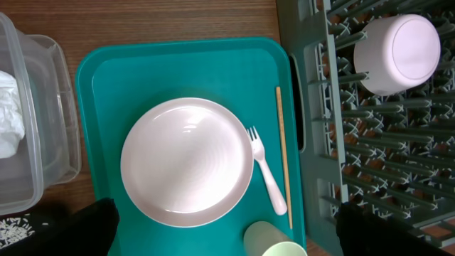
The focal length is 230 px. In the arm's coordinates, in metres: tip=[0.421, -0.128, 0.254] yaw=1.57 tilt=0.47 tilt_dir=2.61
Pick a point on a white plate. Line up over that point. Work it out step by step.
White plate: at (187, 163)
Where the gripper would land: (184, 142)
Error right in the image ≈ 0.003 m
Error up in the image ≈ -0.032 m
Image right, in the arm's axes = (cos(yaw), sin(yaw)) = (cos(1.57), sin(1.57)) = (0.001, 1.000)
Image up, in the arm's axes = (-sin(yaw), cos(yaw)) = (-1.000, 0.001)
Move = error right × image right + error up × image up = 0.003 × (0.001, 1.000) + (-0.032) × (-1.000, 0.001) = (0.032, 0.003) m
New position = tip + move = (0.421, -0.128) + (0.032, 0.003) = (0.453, -0.125) m
Length of the move = √(0.032² + 0.003²) = 0.032 m
Already lined up (within 0.02 m)? 0.032 ≥ 0.02, so no
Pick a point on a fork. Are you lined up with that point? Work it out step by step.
Fork: at (279, 203)
Where the gripper would land: (184, 142)
Error right in the image ≈ 0.150 m
Error up in the image ≈ -0.104 m
Image right, in the arm's axes = (cos(yaw), sin(yaw)) = (cos(1.57), sin(1.57)) = (0.001, 1.000)
Image up, in the arm's axes = (-sin(yaw), cos(yaw)) = (-1.000, 0.001)
Move = error right × image right + error up × image up = 0.150 × (0.001, 1.000) + (-0.104) × (-1.000, 0.001) = (0.104, 0.150) m
New position = tip + move = (0.421, -0.128) + (0.104, 0.150) = (0.525, 0.022) m
Length of the move = √(0.104² + 0.150²) = 0.183 m
Lined up (within 0.02 m)? 0.183 ≥ 0.02, so no
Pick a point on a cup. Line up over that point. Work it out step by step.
Cup: at (266, 242)
Where the gripper would land: (184, 142)
Error right in the image ≈ 0.102 m
Error up in the image ≈ -0.130 m
Image right, in the arm's axes = (cos(yaw), sin(yaw)) = (cos(1.57), sin(1.57)) = (0.001, 1.000)
Image up, in the arm's axes = (-sin(yaw), cos(yaw)) = (-1.000, 0.001)
Move = error right × image right + error up × image up = 0.102 × (0.001, 1.000) + (-0.130) × (-1.000, 0.001) = (0.130, 0.102) m
New position = tip + move = (0.421, -0.128) + (0.130, 0.102) = (0.551, -0.026) m
Length of the move = √(0.130² + 0.102²) = 0.165 m
Already lined up (within 0.02 m)? 0.165 ≥ 0.02, so no
